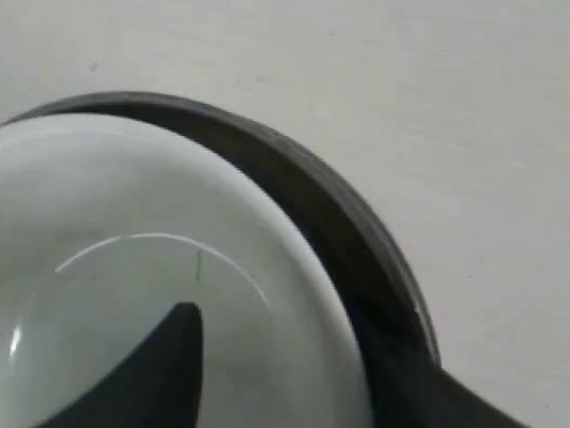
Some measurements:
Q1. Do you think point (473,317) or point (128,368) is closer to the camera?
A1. It looks like point (128,368) is nearer.

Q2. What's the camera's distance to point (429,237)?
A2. Somewhere near 0.177 metres.

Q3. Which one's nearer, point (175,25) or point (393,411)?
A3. Point (393,411) is in front.

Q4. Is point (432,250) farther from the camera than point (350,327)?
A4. yes

